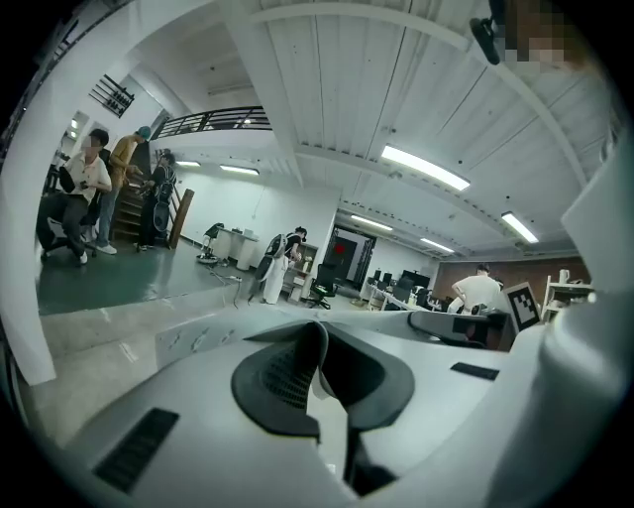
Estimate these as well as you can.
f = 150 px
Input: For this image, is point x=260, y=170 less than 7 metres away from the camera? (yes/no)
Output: Yes
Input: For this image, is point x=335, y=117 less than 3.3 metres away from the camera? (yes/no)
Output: Yes
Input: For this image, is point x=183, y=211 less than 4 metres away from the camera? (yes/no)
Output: Yes
